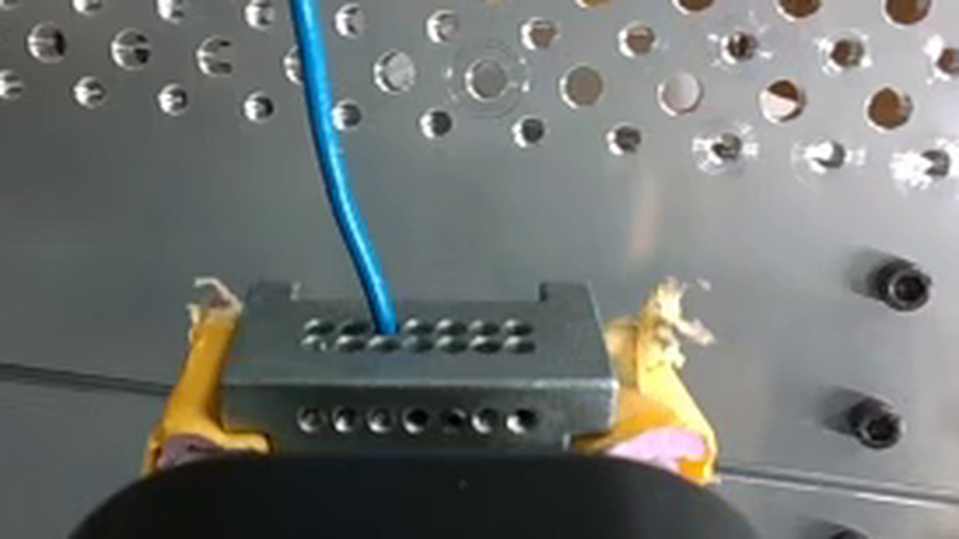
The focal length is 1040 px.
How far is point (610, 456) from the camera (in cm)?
8.7
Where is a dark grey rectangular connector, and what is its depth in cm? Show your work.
Pixel: (491, 379)
Endpoints: (229, 367), (607, 367)
Span in the image = 607 - 229 = 378 px
True span ≈ 4.2 cm
Depth = focal length * true span / span in the image = 1040 * 4.2 / 378 = 11.6 cm
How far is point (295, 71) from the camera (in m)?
0.231
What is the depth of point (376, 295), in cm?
12.6
